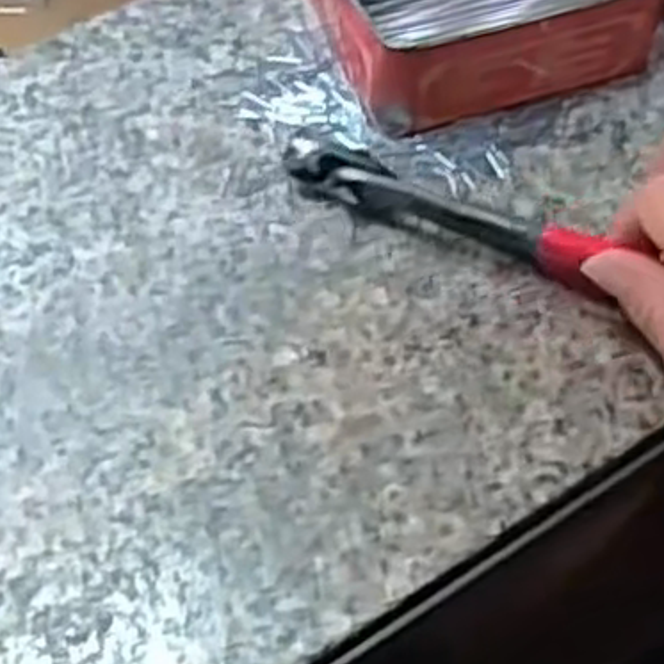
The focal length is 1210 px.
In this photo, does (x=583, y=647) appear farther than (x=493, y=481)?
Yes

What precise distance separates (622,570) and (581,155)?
2.220ft

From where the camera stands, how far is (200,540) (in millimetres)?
371

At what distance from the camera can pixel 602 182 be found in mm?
439

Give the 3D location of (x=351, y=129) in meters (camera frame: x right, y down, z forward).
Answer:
(0.007, -0.076, 0.448)

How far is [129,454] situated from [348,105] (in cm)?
15.8

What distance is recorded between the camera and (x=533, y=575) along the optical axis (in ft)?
3.454

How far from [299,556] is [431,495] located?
45 mm

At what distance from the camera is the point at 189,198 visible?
1.418 feet

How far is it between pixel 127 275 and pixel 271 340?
2.22 inches

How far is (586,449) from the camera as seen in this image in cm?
38.9

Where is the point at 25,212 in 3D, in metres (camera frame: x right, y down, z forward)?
(-0.109, -0.042, 0.429)

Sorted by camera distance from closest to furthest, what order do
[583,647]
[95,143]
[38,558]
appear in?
[38,558]
[95,143]
[583,647]

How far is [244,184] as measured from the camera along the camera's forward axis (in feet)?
1.429

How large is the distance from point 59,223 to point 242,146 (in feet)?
0.237

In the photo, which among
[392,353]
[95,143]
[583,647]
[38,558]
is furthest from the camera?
[583,647]

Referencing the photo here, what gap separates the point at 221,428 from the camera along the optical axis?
1.278 feet

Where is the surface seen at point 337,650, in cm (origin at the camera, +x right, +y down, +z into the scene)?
(0.2, 9.3, 35.8)

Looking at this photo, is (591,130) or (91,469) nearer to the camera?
(91,469)

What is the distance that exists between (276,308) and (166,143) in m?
0.083

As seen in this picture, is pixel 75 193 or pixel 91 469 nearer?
pixel 91 469

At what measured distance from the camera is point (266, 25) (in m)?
0.475

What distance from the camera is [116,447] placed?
38.5 centimetres
